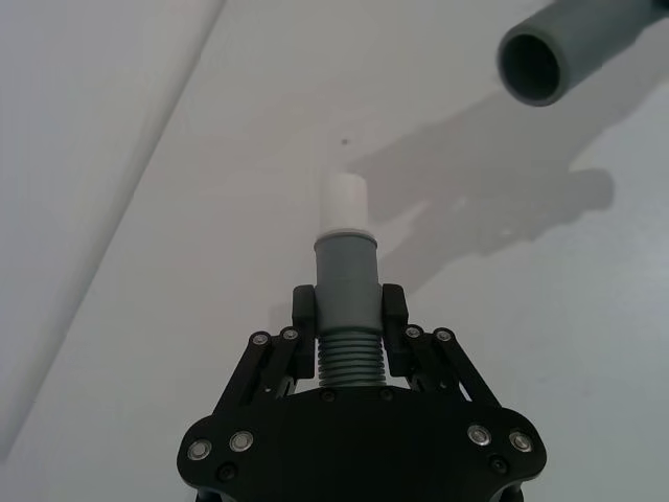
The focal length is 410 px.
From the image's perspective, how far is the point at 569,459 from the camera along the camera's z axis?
0.174m

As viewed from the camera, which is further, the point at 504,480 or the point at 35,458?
the point at 35,458

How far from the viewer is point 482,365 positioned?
196 mm

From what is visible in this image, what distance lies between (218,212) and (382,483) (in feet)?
0.668

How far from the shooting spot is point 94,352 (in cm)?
21.7

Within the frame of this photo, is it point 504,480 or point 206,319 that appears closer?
point 504,480

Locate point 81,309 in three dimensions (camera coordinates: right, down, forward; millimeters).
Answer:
(-142, 32, 230)

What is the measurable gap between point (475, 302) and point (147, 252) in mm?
188

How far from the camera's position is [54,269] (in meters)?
0.244

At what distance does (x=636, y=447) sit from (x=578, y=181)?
14.3 cm

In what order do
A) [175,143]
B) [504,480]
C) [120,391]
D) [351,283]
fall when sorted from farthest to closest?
1. [175,143]
2. [120,391]
3. [351,283]
4. [504,480]

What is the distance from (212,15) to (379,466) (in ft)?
1.269

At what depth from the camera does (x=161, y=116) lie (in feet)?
0.987

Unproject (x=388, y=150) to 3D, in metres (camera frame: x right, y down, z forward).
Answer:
(0.035, -0.066, 0.264)

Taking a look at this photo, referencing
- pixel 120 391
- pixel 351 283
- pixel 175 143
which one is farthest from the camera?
pixel 175 143

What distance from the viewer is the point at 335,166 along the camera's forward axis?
0.261m

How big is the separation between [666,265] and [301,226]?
0.641ft

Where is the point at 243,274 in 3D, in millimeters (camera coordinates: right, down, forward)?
(-51, 12, 231)

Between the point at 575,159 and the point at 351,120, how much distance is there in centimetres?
14.2

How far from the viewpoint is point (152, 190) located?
0.266m

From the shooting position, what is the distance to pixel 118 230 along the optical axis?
253 mm

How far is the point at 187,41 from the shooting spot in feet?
1.104

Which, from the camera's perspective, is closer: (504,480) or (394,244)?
(504,480)
